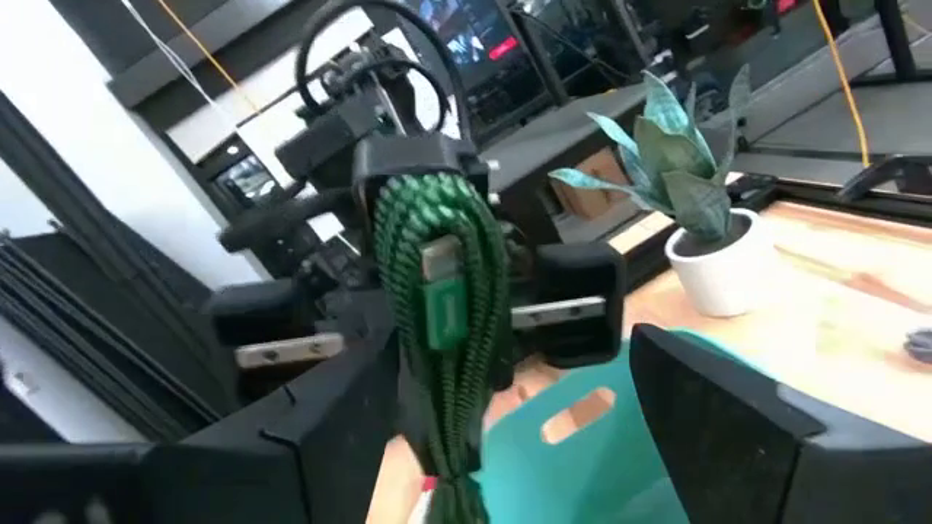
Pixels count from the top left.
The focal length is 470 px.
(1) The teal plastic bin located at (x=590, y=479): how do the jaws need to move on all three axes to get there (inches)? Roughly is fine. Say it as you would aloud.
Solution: Right three inches, then down eight inches, then forward seven inches
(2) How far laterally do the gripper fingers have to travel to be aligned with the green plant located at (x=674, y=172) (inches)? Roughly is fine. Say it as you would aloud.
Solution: Right seven inches
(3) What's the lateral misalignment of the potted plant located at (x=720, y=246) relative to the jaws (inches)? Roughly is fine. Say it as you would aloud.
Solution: Right nine inches
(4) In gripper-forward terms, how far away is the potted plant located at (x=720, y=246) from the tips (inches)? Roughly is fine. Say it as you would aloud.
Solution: Fourteen inches
